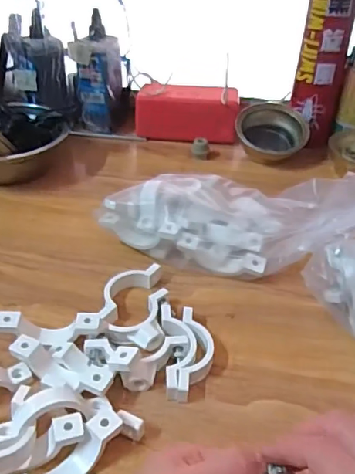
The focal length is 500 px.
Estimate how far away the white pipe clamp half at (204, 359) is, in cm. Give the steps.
Edges: (185, 307), (187, 395)
Real size ≈ 7.5 cm
Size in the image = √((187 − 185)² + (395 − 307)²) = 88 px
Depth = focal length × real size / size in the image = 500 × 7.5 / 88 = 42.6 cm
